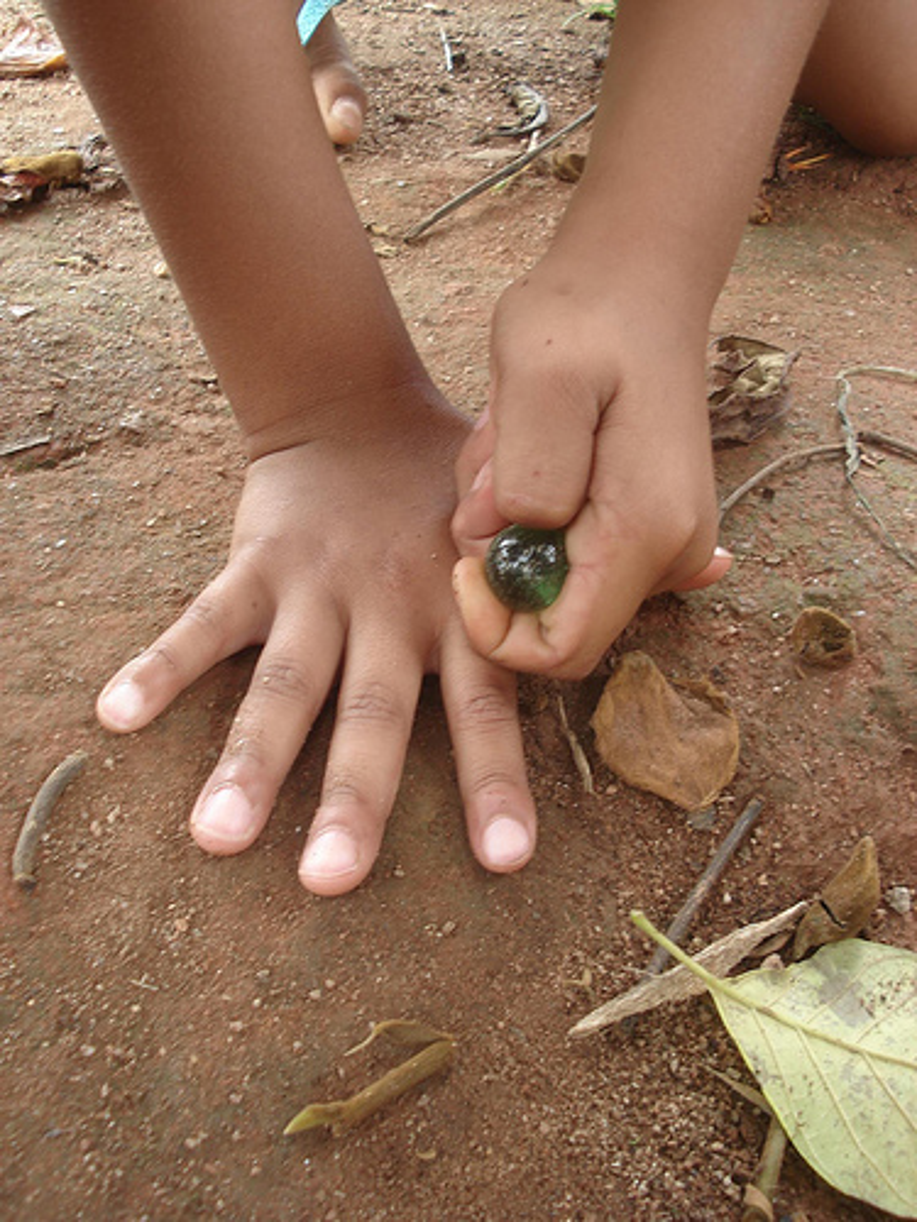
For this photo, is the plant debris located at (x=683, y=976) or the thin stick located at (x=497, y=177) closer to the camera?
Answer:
The plant debris
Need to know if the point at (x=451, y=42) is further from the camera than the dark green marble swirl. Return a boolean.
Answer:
True
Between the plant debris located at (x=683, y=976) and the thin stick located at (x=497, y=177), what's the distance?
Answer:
About 12.8 in
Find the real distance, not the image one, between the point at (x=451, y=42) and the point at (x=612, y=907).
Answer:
About 17.7 in
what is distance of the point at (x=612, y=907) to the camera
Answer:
About 12.3 in
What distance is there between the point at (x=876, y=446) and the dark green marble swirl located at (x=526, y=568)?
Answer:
About 5.2 in
